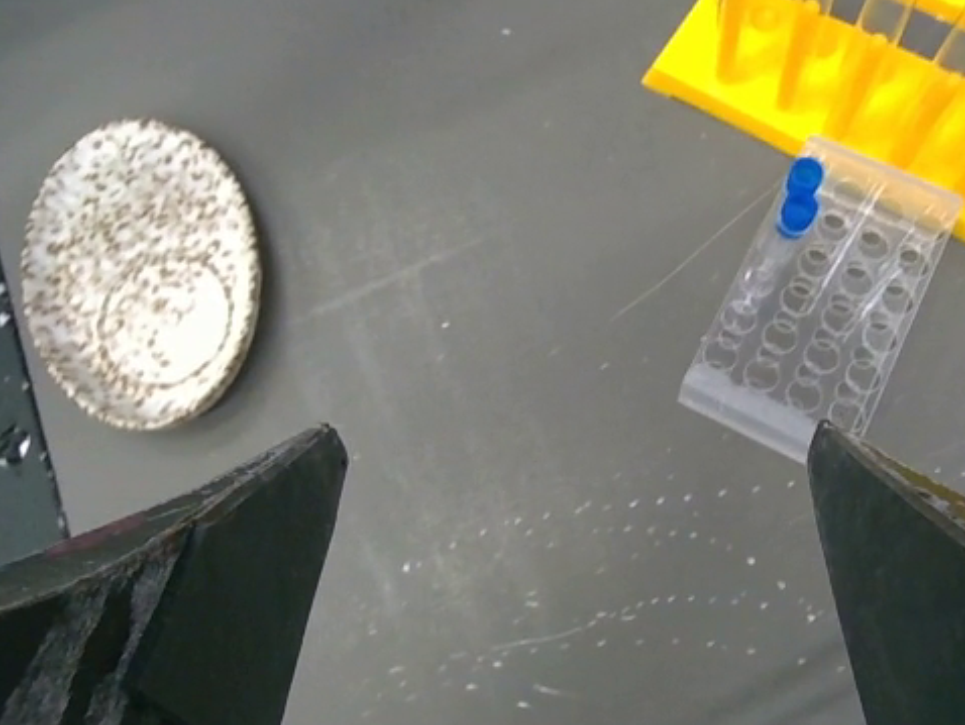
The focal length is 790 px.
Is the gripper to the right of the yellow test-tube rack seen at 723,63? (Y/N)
N.
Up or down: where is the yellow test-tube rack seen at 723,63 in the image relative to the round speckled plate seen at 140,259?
Up.
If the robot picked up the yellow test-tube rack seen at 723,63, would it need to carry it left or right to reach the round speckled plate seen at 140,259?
Left.
